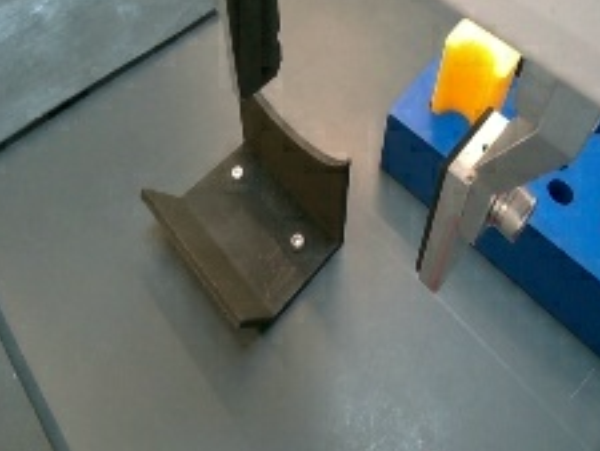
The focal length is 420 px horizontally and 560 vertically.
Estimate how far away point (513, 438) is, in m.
0.277
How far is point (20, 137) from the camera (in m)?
0.391
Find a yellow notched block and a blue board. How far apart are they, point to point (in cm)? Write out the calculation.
Yellow notched block: at (478, 70), depth ≈ 30.8 cm
Blue board: at (593, 252), depth ≈ 28.4 cm
Gap across the image ≈ 12.2 cm
Depth gap = 30.8 - 28.4 = 2.4 cm
Distance = √(gap across the image² + depth gap²) = √(12.2² + 2.4²) = 12.4 cm
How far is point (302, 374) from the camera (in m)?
0.294
